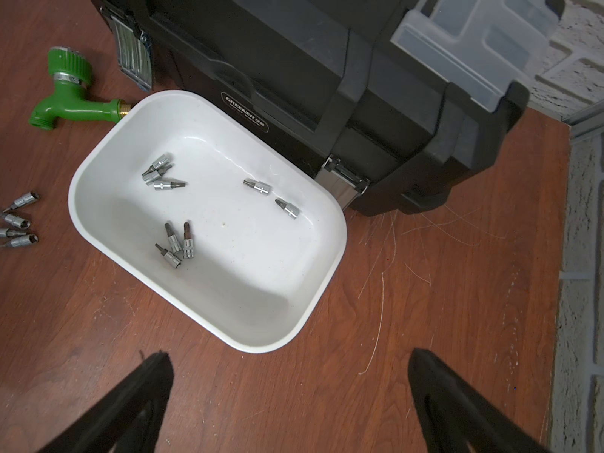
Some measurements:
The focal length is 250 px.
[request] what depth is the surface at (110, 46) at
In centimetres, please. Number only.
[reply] 30.2
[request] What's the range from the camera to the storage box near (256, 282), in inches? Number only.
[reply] 11.5
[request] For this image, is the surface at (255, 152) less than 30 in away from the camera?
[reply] yep
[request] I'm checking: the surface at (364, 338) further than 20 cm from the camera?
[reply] yep
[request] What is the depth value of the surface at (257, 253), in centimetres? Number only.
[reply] 29.6
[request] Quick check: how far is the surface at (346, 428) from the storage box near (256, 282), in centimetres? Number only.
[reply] 18.4
